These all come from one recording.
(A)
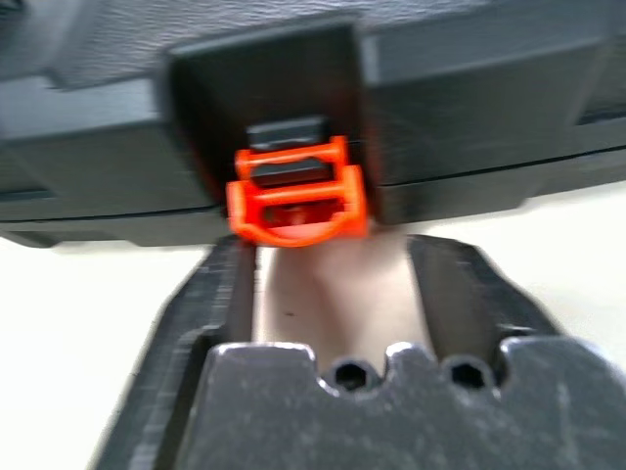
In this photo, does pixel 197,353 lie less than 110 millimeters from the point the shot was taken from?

Yes

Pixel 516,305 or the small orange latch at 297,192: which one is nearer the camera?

Pixel 516,305

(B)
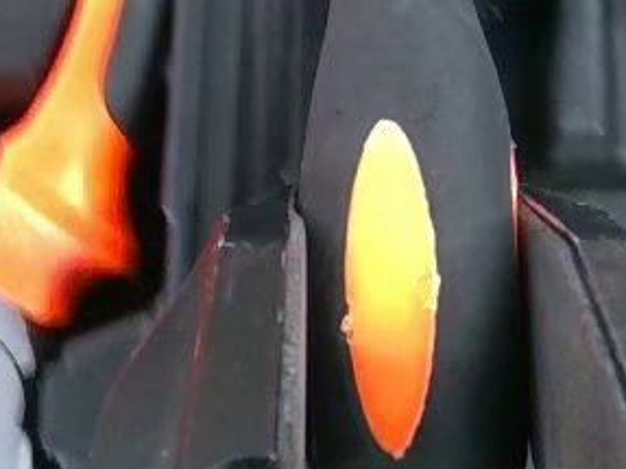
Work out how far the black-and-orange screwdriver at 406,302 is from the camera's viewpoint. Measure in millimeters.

Approximately 77 millimeters

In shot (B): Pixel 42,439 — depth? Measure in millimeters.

Approximately 108 millimeters

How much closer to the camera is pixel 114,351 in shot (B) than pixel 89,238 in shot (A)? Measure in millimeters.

25 millimeters

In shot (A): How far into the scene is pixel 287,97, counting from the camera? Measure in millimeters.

Approximately 80 millimeters

